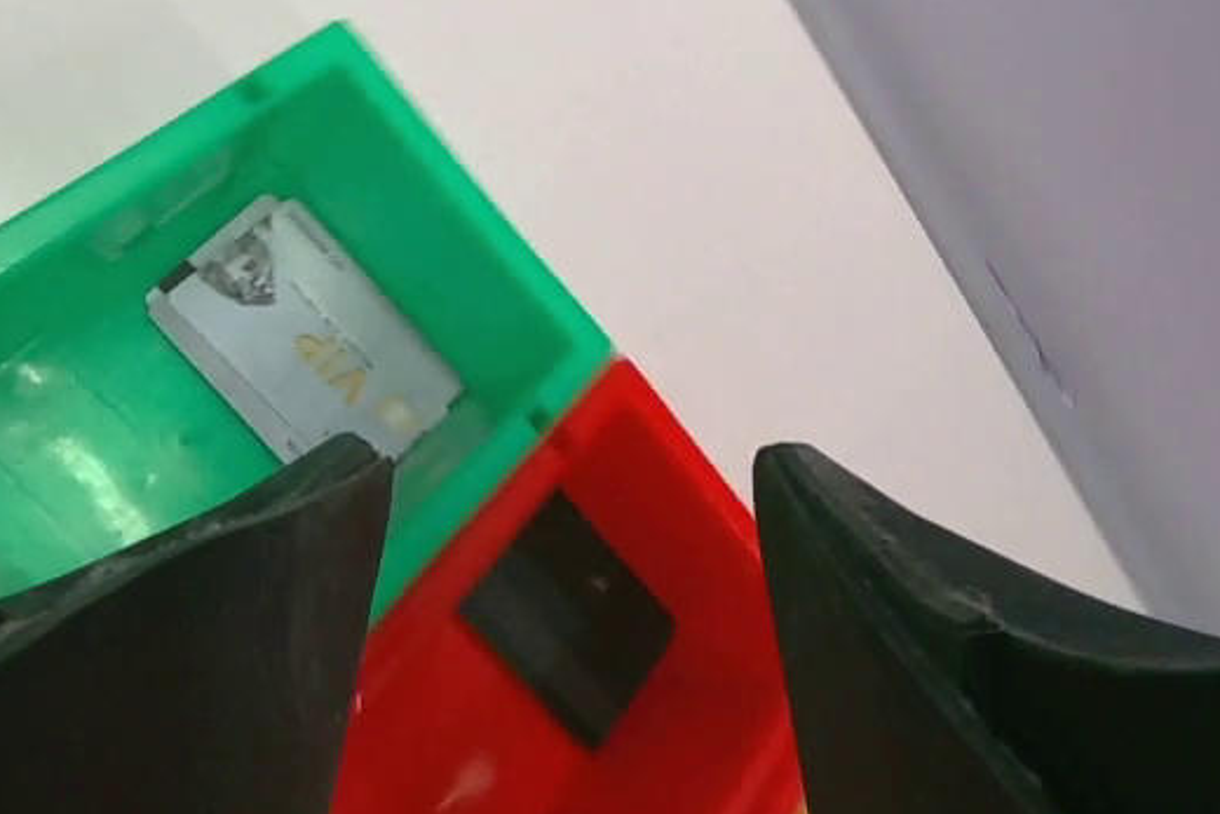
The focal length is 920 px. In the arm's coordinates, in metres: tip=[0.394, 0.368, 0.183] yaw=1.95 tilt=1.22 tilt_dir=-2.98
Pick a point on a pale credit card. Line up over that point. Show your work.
Pale credit card: pixel (270, 306)
Going straight down, the gripper lands at: (306, 534)
Gap right in the image ~ -0.019 m
Gap up in the image ~ 0.069 m
Image right, in the arm's axes = (cos(yaw), sin(yaw)) = (cos(1.95), sin(1.95)) = (-0.370, 0.929)
Image up, in the arm's axes = (-sin(yaw), cos(yaw)) = (-0.929, -0.370)
Move = gap right * image right + gap up * image up = -0.019 * (-0.370, 0.929) + 0.069 * (-0.929, -0.370) = (-0.057, -0.043) m
Goal = tip + move = (0.394, 0.368) + (-0.057, -0.043) = (0.337, 0.325) m
Length of the move = sqrt((-0.057)**2 + (-0.043)**2) = 0.071 m
Lined up before moving (within 0.02 m)? 0.071 >= 0.02, so no
